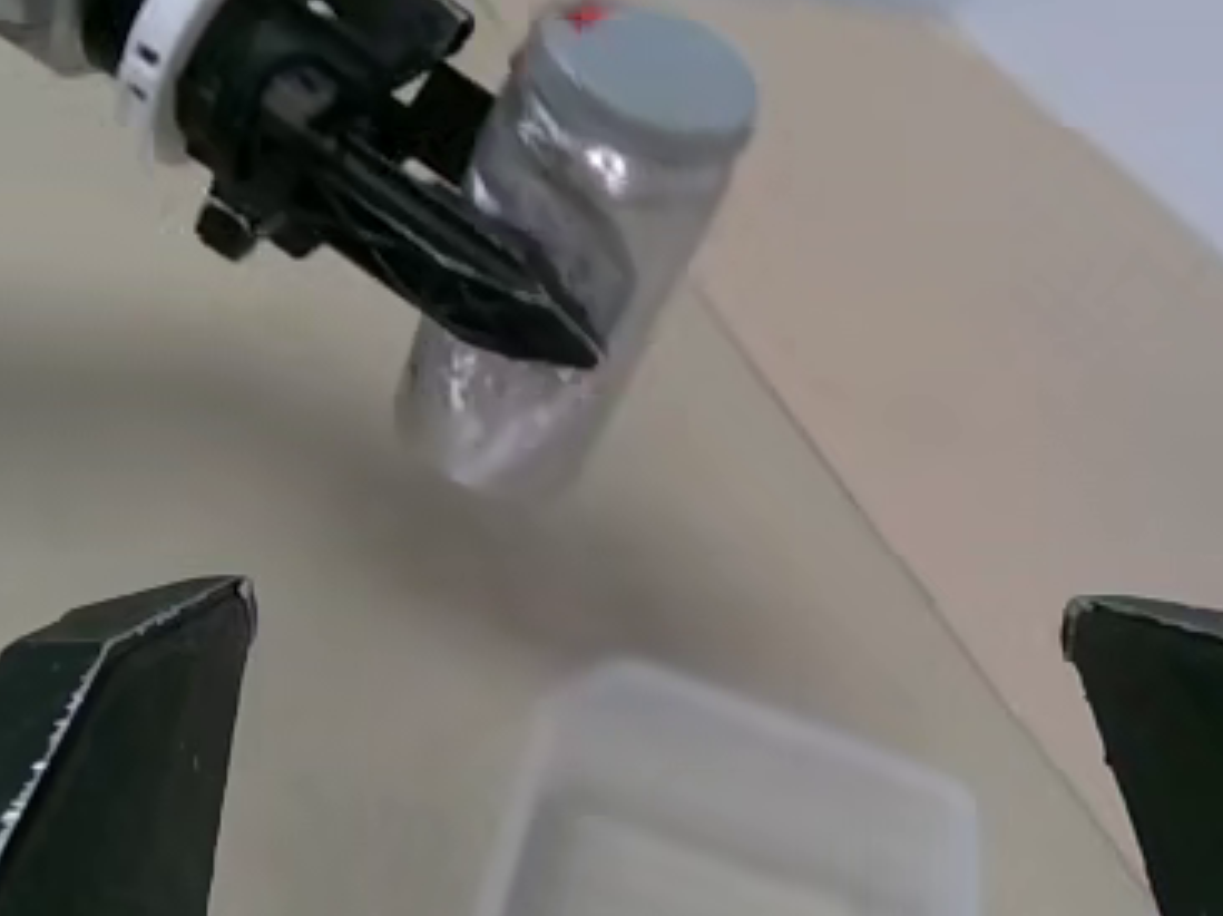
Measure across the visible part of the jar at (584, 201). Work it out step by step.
Real size ~ 12.3 cm
Endpoints: (457, 483), (668, 17)
Apparent size = sqrt((668 - 457)**2 + (483 - 17)**2) = 512 px
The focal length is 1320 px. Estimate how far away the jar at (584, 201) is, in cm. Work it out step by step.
Distance from the camera = focal length * real size / apparent size = 1320 * 12.3 / 512 = 31.7 cm
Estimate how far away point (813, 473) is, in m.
0.473
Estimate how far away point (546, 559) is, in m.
0.389
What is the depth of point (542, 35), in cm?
27.4
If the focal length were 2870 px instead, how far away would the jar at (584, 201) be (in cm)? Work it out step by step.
Distance from the camera = focal length * real size / apparent size = 2870 * 12.3 / 512 = 68.9 cm
